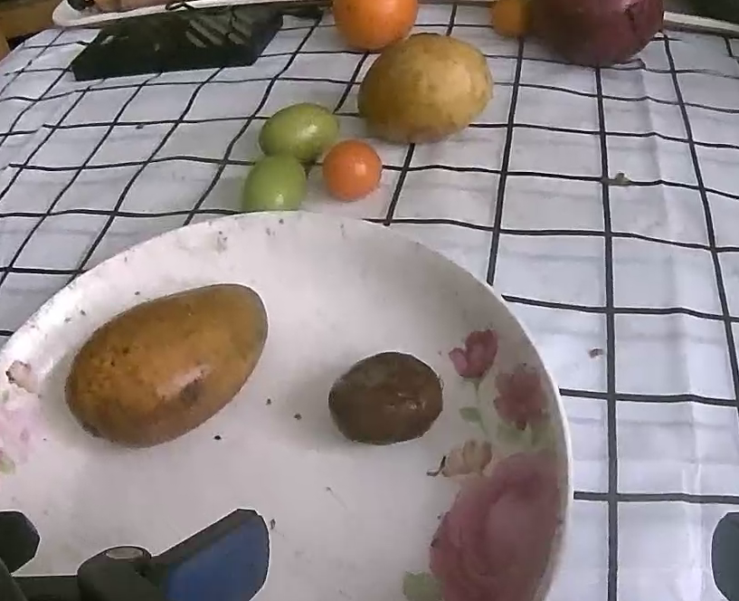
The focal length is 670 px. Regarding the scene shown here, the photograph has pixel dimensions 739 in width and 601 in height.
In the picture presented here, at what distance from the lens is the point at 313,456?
21.3 centimetres

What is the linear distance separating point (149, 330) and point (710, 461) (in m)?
0.185

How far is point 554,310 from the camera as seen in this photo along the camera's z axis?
9.78 inches

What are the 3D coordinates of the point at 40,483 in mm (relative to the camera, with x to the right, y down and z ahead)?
(-119, 61, 214)

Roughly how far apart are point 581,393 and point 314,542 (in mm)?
103

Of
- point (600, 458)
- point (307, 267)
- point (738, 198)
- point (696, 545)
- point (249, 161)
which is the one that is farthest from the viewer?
point (249, 161)

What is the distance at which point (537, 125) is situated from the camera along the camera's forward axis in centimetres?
33.3

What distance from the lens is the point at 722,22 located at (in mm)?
378

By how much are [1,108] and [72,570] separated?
0.373 metres

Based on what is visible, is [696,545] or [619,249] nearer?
[696,545]

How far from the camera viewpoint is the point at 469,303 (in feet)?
0.718

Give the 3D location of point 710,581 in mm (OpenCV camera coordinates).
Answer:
(99, 83, 170)

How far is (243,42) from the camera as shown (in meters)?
0.415

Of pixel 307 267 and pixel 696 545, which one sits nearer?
pixel 696 545

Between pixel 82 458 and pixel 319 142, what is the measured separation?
179 millimetres

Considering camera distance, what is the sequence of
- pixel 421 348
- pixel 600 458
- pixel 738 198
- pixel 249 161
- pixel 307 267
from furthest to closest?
pixel 249 161 → pixel 738 198 → pixel 307 267 → pixel 421 348 → pixel 600 458

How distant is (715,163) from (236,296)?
23.5 centimetres

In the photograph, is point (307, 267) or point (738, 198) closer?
point (307, 267)

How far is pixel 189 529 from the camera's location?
200 mm

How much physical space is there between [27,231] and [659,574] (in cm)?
32.9

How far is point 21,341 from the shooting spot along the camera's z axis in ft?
0.749

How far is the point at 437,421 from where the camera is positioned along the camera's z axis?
0.699 ft

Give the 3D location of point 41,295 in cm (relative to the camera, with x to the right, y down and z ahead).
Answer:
(-15.5, -0.5, 29.2)
